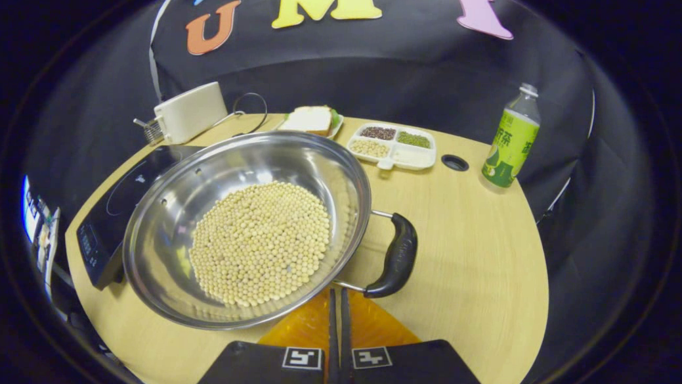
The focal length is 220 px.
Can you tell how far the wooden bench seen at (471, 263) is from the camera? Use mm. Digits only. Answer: 189
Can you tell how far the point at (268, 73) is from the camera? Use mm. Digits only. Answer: 578
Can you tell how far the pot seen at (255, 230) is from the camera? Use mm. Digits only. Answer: 209
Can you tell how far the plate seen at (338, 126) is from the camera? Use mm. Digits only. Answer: 445
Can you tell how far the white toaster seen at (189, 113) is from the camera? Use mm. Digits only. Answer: 451
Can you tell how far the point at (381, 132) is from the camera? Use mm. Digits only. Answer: 426
